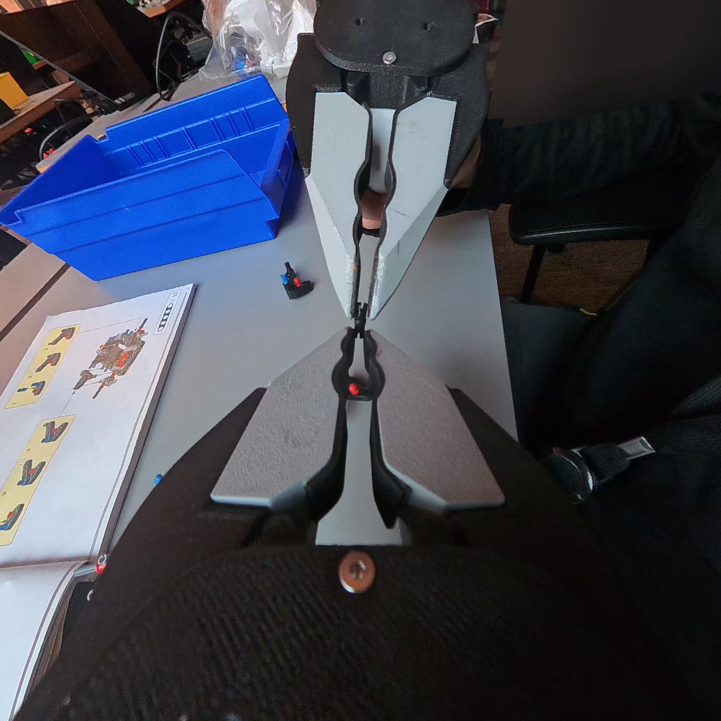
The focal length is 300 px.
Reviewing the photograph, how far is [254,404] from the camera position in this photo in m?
0.089

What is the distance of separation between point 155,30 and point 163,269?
30.68 inches

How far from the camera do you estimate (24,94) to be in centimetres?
155.6

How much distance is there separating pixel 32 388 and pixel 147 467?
192 mm

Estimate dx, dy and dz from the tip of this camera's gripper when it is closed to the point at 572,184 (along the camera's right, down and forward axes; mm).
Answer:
(194, -146, 124)

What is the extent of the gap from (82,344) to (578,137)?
1.685ft

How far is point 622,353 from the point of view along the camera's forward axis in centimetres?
19.0

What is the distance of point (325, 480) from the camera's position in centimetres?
7.0

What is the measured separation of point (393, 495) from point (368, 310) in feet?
0.273

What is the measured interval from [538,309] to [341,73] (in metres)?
0.304

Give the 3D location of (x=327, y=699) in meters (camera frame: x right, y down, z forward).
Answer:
(-0.004, 0.043, 0.038)

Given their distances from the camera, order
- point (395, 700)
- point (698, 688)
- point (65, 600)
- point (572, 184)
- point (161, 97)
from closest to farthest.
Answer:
point (395, 700)
point (698, 688)
point (65, 600)
point (572, 184)
point (161, 97)

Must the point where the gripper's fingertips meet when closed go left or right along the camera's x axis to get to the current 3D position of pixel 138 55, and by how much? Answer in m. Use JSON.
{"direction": "left", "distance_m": 0.482}

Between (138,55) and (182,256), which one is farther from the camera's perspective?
(138,55)

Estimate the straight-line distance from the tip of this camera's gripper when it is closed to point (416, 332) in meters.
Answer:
0.096

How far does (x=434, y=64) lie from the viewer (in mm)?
132

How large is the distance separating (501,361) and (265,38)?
0.548m

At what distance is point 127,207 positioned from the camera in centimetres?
31.3

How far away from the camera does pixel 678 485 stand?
5.31 inches

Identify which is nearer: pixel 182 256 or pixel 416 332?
pixel 416 332

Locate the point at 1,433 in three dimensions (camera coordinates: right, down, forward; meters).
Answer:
(-0.331, 0.067, 0.279)

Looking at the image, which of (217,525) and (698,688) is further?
(698,688)

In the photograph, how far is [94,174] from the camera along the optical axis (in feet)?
1.408

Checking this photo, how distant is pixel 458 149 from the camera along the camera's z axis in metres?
0.131

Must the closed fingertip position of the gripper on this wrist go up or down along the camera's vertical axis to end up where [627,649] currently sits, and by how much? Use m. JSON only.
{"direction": "down", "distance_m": 0.058}

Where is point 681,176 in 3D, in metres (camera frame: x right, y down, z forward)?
(0.293, -0.168, 0.276)

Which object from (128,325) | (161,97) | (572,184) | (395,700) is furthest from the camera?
(161,97)
